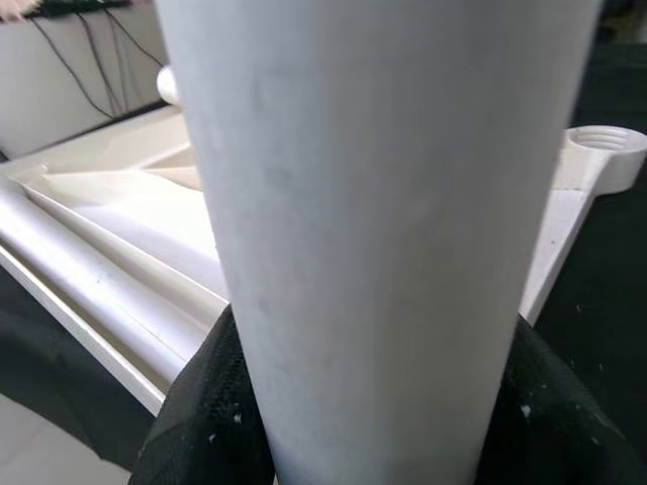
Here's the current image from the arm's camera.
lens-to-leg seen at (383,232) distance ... 0.049 m
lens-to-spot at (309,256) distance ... 0.052 m
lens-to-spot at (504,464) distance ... 0.063 m
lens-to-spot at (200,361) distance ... 0.068 m
